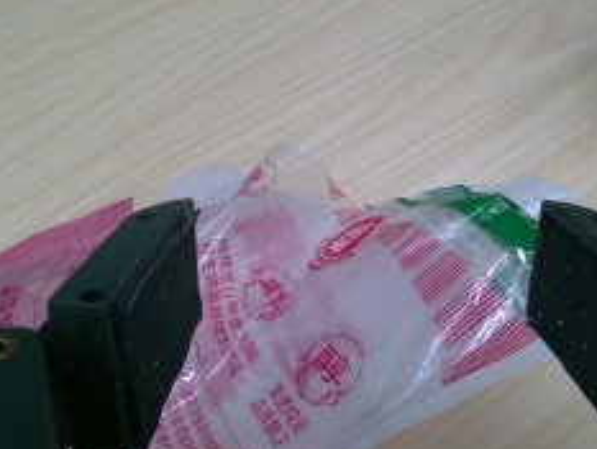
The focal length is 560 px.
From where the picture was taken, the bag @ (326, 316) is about 6.1 inches away.
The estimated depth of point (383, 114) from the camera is 10.6 inches.
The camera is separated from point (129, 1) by 14.3 inches.
